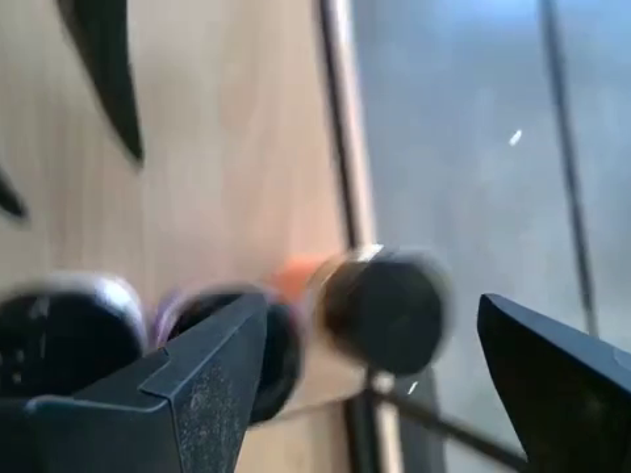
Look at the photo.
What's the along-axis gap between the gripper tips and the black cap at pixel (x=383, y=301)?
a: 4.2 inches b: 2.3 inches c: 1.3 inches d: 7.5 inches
c: 1.3 inches
